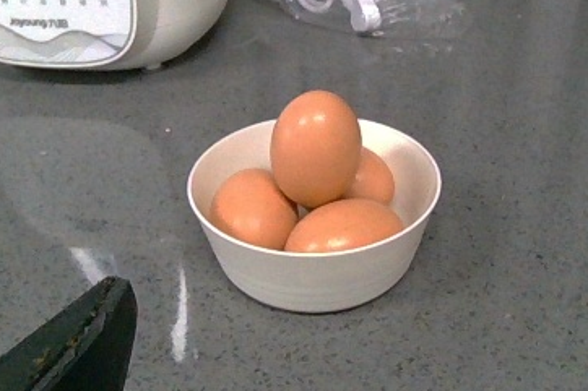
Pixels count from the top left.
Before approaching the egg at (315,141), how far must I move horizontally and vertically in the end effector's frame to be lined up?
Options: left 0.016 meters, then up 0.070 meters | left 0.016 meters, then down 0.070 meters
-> left 0.016 meters, then down 0.070 meters
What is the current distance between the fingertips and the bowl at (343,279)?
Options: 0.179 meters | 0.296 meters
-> 0.179 meters
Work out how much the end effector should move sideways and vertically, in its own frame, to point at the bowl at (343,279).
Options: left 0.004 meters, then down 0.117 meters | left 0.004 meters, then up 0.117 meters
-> left 0.004 meters, then down 0.117 meters
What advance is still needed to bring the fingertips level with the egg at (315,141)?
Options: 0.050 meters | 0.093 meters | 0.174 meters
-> 0.174 meters
